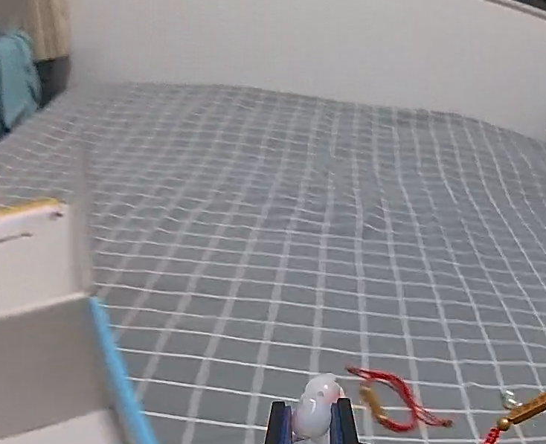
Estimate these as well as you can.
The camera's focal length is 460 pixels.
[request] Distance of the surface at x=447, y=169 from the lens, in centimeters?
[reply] Approximately 96.5 centimeters.
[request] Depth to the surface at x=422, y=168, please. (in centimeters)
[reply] Close to 96.2 centimeters.
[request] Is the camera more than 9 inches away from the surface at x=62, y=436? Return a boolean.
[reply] true
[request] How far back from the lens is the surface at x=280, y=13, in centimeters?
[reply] Depth: 113.5 centimeters.
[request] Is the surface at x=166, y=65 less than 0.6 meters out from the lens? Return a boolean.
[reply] false
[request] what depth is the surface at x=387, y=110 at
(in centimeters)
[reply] The depth is 118.5 centimeters.
